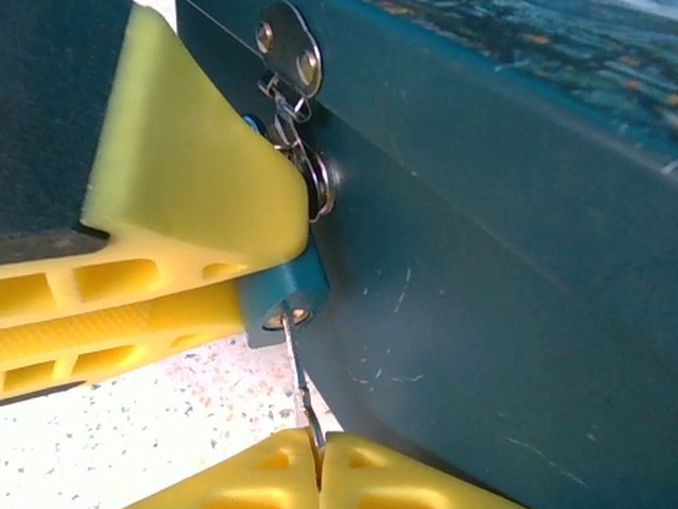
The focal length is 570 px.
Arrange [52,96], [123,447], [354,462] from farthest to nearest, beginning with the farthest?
[123,447]
[354,462]
[52,96]

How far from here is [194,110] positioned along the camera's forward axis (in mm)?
74

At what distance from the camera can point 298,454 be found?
3.20 inches

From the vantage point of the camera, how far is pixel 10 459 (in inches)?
8.08

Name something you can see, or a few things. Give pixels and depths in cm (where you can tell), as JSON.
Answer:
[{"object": "key", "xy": [305, 395]}, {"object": "dark teal box", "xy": [541, 190]}, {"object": "padlock", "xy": [289, 294], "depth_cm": 8.6}]

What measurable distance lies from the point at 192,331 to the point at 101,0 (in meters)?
0.05

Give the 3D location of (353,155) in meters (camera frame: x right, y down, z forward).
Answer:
(0.002, -0.015, 0.087)

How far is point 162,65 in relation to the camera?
2.78 inches

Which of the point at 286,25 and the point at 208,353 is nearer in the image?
the point at 286,25

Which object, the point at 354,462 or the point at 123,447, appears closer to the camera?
the point at 354,462

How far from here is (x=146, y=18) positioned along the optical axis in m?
0.07

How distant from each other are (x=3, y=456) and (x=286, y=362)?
117mm

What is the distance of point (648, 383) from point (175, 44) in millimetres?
68

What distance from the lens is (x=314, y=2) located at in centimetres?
8.0

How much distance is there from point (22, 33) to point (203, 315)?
51 millimetres

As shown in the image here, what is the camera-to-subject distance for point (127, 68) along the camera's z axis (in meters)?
0.07

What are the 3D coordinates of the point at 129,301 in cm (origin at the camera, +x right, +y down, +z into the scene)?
(-2.9, 0.6, 7.6)

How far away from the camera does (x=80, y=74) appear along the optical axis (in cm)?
6.4
